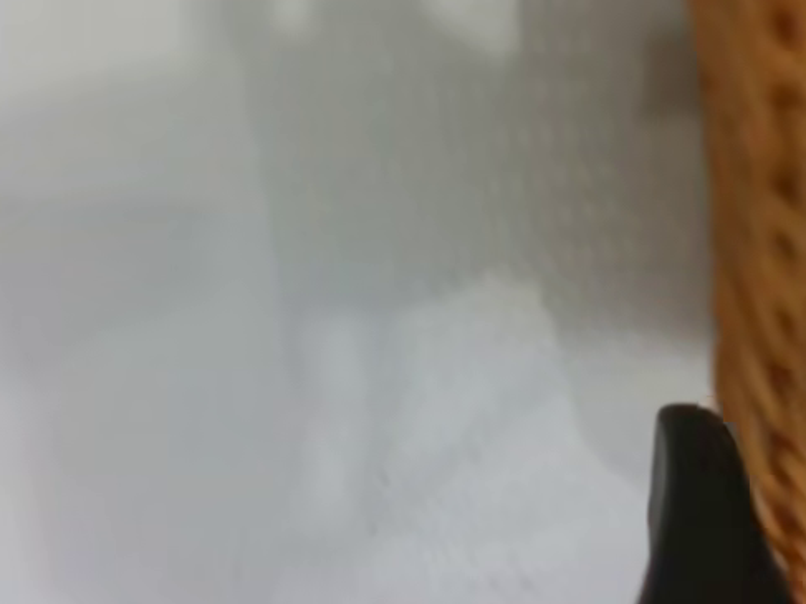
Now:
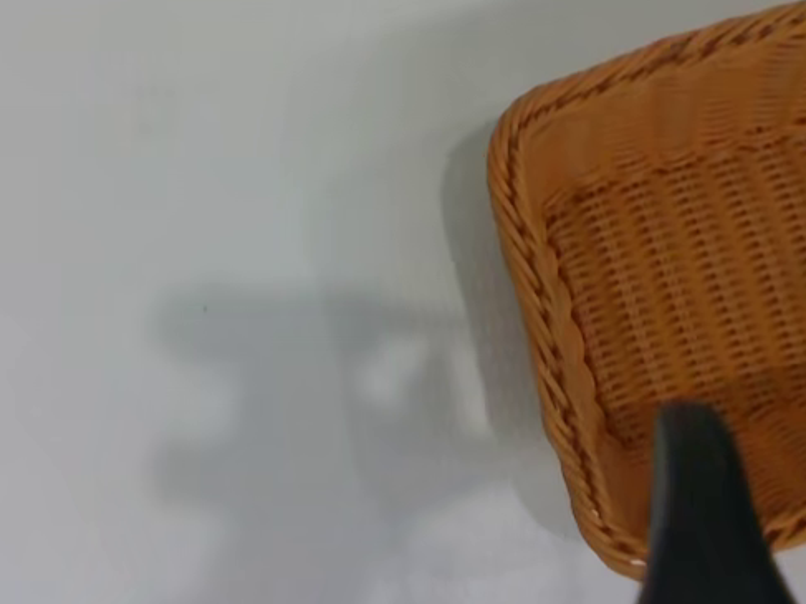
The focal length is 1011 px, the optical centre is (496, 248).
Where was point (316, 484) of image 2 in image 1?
[234, 384]
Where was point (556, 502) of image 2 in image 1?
[646, 424]
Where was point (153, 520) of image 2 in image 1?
out of view
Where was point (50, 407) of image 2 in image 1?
out of view
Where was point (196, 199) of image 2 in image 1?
out of view
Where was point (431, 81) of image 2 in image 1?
out of view
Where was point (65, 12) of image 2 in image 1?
out of view
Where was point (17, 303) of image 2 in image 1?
out of view
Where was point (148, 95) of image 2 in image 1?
out of view
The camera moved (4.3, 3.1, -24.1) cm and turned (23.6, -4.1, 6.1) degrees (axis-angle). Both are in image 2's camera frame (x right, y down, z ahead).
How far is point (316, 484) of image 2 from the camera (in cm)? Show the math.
In image 1: (234, 384)
Lens distortion: small
With the camera's turn undone = (234, 384) rotated by (-23.6, 4.1, -6.1) degrees = (317, 884)
Shift in y = 884 − 484 = 400 px
Pixels from centre = 884 − 248 = 636 px
Depth = (focal length × move down − pixels from centre × move ahead) / shift = (1011 × 3.1 − 636 × (-24.1)) / 400 = (3134.1 − (-15327.6)) / 400 = 18461.7 / 400 = 46.2 cm
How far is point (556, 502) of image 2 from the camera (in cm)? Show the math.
In image 1: (646, 424)
Lens distortion: small
With the camera's turn undone = (646, 424) rotated by (-23.6, 4.1, -6.1) degrees = (802, 896)
Shift in y = 896 − 502 = 394 px
Pixels from centre = 896 − 248 = 648 px
Depth = (focal length × move down − pixels from centre × move ahead) / shift = (1011 × 3.1 − 648 × (-24.1)) / 394 = (3134.1 − (-15616.8)) / 394 = 18750.9 / 394 = 47.6 cm
